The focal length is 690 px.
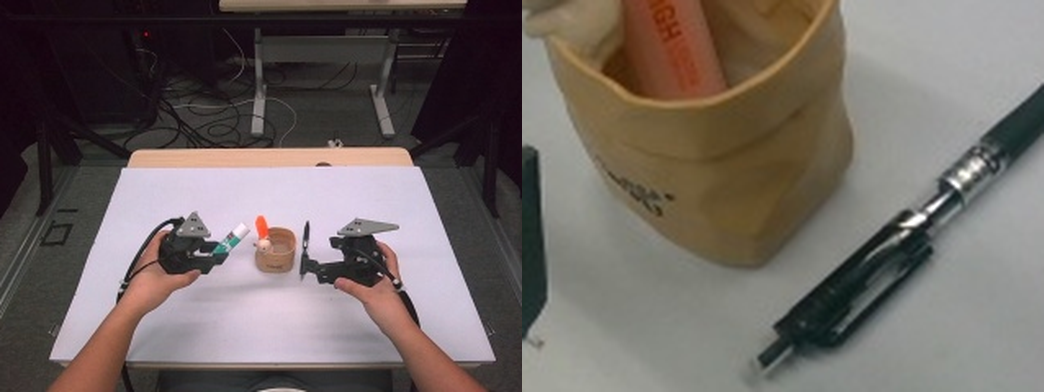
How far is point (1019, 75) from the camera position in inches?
9.20

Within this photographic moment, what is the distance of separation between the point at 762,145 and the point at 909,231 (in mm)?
57

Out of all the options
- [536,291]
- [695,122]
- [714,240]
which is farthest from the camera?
[714,240]

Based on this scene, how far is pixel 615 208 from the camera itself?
0.735 feet

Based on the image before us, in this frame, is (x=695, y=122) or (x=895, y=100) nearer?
(x=695, y=122)

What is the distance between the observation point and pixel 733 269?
207 millimetres

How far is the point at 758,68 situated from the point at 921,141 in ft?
0.188

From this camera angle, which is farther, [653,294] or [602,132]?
[653,294]

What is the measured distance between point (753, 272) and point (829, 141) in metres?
0.047

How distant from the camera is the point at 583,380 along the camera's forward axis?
0.194m

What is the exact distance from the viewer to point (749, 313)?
19.9 centimetres

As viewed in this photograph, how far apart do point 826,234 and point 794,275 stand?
0.053ft

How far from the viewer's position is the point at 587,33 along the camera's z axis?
6.19 inches

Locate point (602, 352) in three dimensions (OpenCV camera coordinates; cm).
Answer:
(-5.1, 4.4, 19.8)

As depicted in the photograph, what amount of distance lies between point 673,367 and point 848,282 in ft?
0.176

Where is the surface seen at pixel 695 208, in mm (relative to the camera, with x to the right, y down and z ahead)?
(-22, 3, 175)

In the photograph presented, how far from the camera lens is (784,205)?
0.615ft

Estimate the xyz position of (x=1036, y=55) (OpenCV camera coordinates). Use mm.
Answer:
(86, -48, 237)

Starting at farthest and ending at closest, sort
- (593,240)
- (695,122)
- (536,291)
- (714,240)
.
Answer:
(593,240) → (714,240) → (695,122) → (536,291)

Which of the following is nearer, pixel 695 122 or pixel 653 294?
pixel 695 122

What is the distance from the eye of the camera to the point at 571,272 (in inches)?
8.38

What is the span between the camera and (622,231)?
0.718ft

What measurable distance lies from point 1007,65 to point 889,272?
91mm
